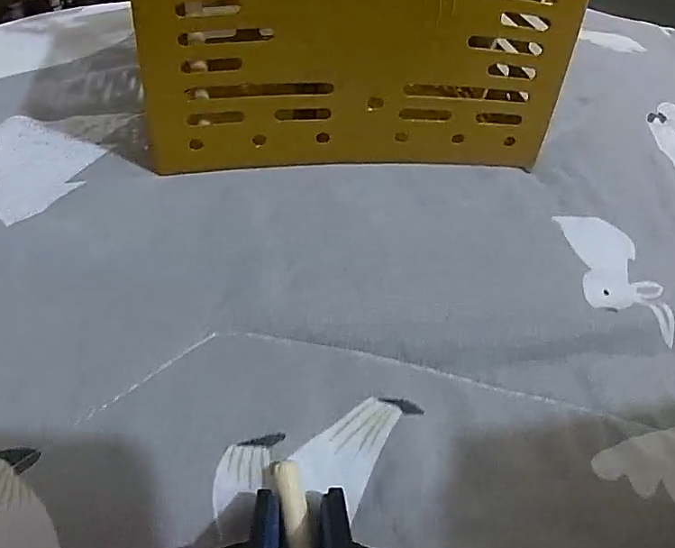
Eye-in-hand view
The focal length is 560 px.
closer: the spot at (634, 502) or the spot at (171, 26): the spot at (634, 502)
the spot at (605, 11) distance from lens: 49 in
the spot at (99, 228) z-depth: 7 in
